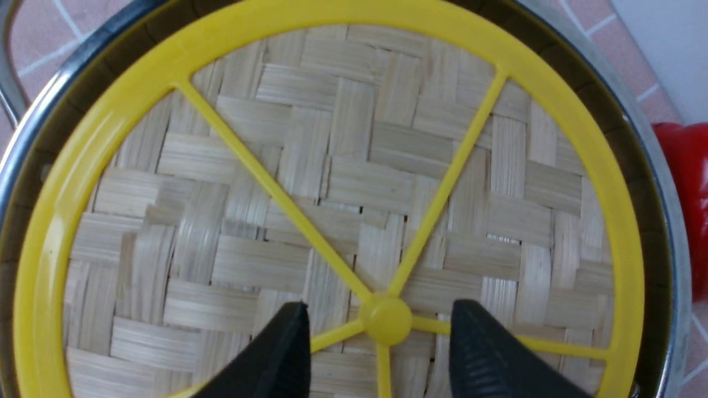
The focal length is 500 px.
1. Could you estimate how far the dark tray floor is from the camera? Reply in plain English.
I can't find the dark tray floor in this picture.
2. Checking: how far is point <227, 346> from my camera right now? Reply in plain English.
Point <227, 346> lies at roughly 14.3 cm from the camera.
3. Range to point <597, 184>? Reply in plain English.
The distance from the camera to point <597, 184> is 16.8 cm.
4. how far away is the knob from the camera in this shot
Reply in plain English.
The knob is at a depth of 14.3 cm.
